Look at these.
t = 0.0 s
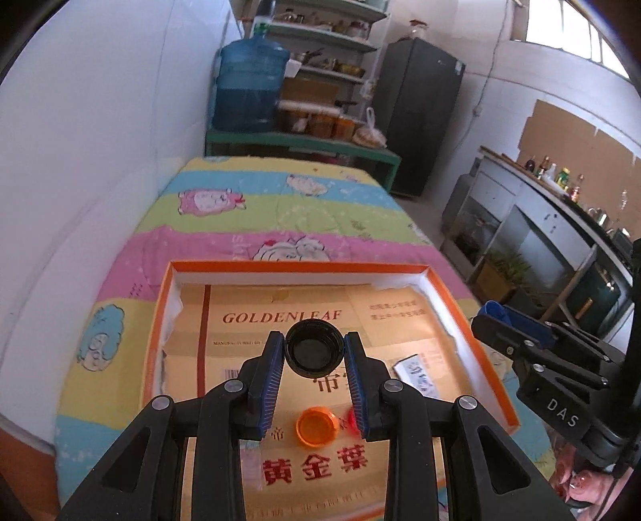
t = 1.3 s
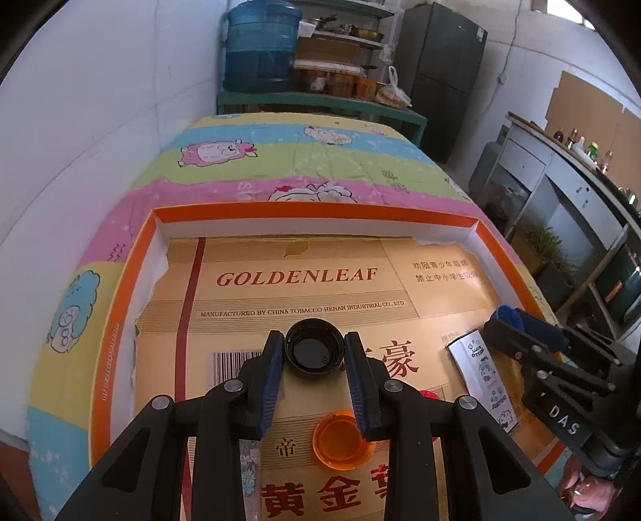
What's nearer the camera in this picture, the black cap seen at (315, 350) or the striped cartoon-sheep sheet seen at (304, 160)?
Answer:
black cap
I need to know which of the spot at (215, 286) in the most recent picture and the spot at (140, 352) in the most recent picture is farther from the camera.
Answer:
spot at (215, 286) in the most recent picture
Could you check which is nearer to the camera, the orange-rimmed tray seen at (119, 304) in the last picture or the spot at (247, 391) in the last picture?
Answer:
spot at (247, 391) in the last picture
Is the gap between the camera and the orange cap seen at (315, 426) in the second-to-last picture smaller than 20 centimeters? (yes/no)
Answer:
Yes
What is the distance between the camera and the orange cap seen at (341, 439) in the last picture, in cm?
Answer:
10.1
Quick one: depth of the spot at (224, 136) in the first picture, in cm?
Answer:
77.5
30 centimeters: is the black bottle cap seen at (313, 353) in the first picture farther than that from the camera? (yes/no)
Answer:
No
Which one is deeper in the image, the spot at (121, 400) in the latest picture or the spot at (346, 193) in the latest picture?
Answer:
spot at (346, 193) in the latest picture
